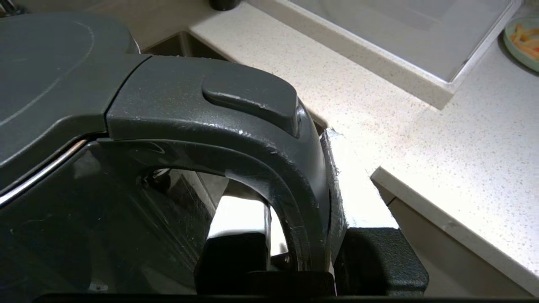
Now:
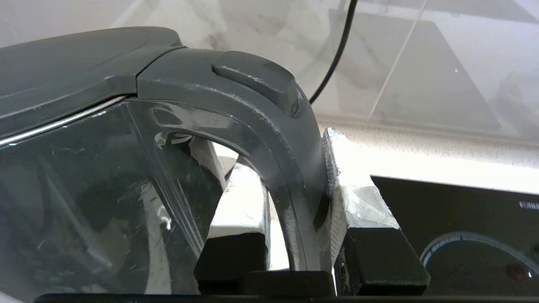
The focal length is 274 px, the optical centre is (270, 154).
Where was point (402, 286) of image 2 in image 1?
on the gripper
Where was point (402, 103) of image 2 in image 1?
out of view
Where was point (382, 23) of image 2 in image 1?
out of view
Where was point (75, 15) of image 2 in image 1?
out of view
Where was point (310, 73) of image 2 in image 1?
out of view
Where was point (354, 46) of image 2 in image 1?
out of view
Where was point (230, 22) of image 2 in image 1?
out of view
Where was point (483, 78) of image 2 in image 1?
out of view
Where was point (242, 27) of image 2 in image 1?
out of view
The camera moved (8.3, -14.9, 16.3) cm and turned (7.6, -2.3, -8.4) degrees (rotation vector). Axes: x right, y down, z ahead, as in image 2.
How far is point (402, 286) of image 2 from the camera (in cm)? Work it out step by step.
Match in image 1: it moves with the camera, so can't triangulate
Depth ~ 6.3 cm
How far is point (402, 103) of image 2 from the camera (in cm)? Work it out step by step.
Match in image 1: out of view, so can't triangulate
Depth ~ 37.8 cm
